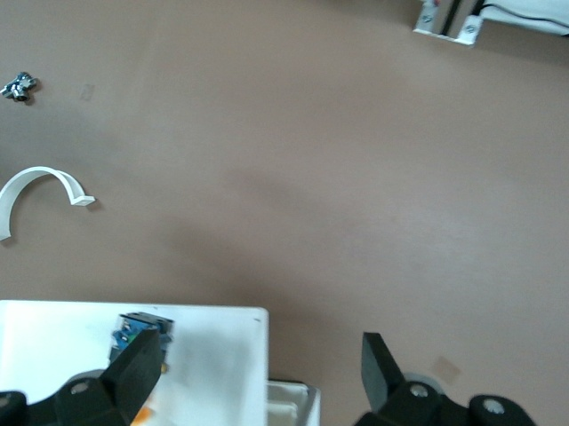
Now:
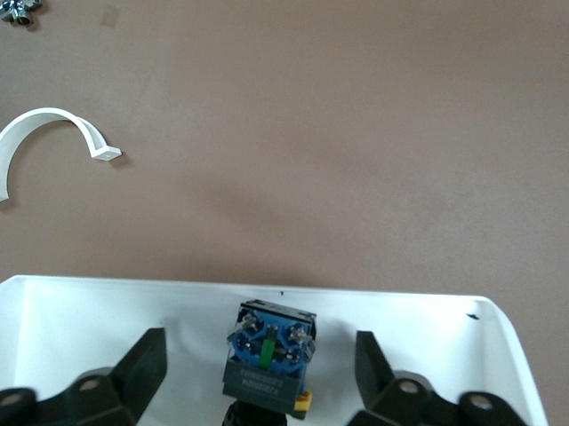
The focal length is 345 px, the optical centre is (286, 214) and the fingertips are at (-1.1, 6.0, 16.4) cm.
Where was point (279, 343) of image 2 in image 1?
[140, 337]
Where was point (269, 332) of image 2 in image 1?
[135, 330]
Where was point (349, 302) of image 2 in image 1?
[194, 313]
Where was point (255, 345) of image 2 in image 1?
[128, 338]
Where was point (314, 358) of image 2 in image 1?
[172, 347]
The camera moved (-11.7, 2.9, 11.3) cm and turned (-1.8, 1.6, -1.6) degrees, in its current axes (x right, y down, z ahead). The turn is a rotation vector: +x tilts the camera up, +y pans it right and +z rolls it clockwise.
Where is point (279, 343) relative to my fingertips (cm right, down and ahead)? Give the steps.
In image 1: (140, 337)
Lens distortion: small
With the camera's turn undone = (140, 337) rotated by (1.8, -1.6, 1.6) degrees = (127, 322)
Disparity in x = 127 - 279 = -152 px
Pixels from centre = 127 - 286 = -159 px
Depth = (focal length * move right - pixels from centre * move ahead) / disparity = (345 * (-11.7) - (-159) * 11.3) / (-152) = (-4036.5 - (-1796.7)) / (-152) = -2239.8 / (-152) = 14.7 cm
Right of the camera = (x - centre x) * depth / focal length = (279 - 286) * 14.7 / 345 = -0.3 cm
Down from the camera = (y - centre y) * depth / focal length = (343 - 214) * 14.7 / 345 = 5.5 cm
Offset = (right, down, depth) - fingertips = (-0.3, 5.5, 14.7) - (-1.1, 6.0, 16.4) = (0.8, -0.5, -1.7) cm
Would closing now pinch that exact spot? yes
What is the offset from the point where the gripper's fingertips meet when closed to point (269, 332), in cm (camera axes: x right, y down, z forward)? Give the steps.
In image 1: (135, 330)
Lens distortion: small
With the camera's turn undone = (135, 330) rotated by (1.8, -1.6, 1.6) degrees = (122, 315)
Disparity in x = 122 - 269 = -147 px
Pixels from centre = 122 - 286 = -164 px
Depth = (focal length * move right - pixels from centre * move ahead) / disparity = (345 * (-11.7) - (-164) * 11.3) / (-147) = (-4036.5 - (-1853.2)) / (-147) = -2183.3 / (-147) = 14.9 cm
Right of the camera = (x - centre x) * depth / focal length = (269 - 286) * 14.9 / 345 = -0.7 cm
Down from the camera = (y - centre y) * depth / focal length = (332 - 214) * 14.9 / 345 = 5.1 cm
Offset = (right, down, depth) - fingertips = (-0.7, 5.1, 14.9) - (-1.1, 6.0, 16.4) = (0.4, -0.9, -1.5) cm
Would closing now pinch that exact spot? maybe
